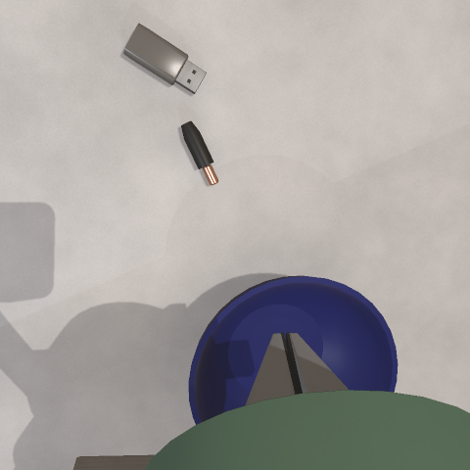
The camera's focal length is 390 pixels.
By how much should the gripper move forward to bring its tips level with the plug @ (199,151) in millimeters? roughly 105 mm
In a straight line, how far is the bowl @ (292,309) from the fingertips in millimeters? roughly 104 mm
remaining gripper advance to the plug @ (163,59) in millimeters? roughly 122 mm
Tell me how much farther the gripper must advance to line up with the point at (44,274). (in millimeters) roughly 76 mm
How far left or right should I steer the arm to line up with the point at (44,274) in millimeters? left 116 mm
With a tolerance of 20 mm, is the gripper pointed at the plug @ (199,151)? True or false? false
How far are the tips of the gripper jaws from the point at (94,375) in millimeters? roughly 141 mm
What direction, left or right, puts the gripper in line with the plug @ (163,59)? left
